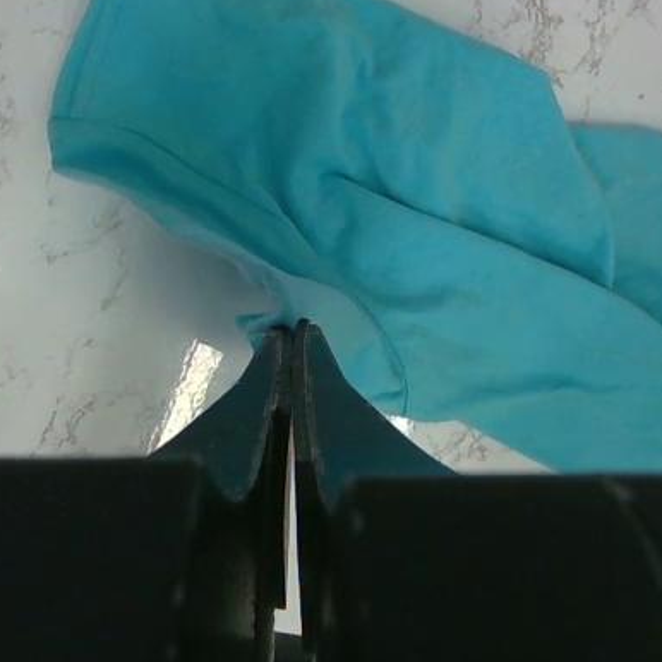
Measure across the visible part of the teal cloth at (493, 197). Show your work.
Physical span ≈ 18.3 cm
Edges: (405, 414), (543, 77)
Apparent span = √((543 - 405)² + (414 - 77)²) = 364 px
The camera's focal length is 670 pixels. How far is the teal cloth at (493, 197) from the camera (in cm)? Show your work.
Depth = focal length · physical span / apparent span = 670 · 18.3 / 364 = 33.7 cm
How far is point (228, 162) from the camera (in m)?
0.297
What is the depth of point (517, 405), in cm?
37.5
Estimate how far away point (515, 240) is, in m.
0.343
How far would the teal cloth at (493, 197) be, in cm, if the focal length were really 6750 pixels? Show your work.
Depth = focal length · physical span / apparent span = 6750 · 18.3 / 364 = 339.4 cm
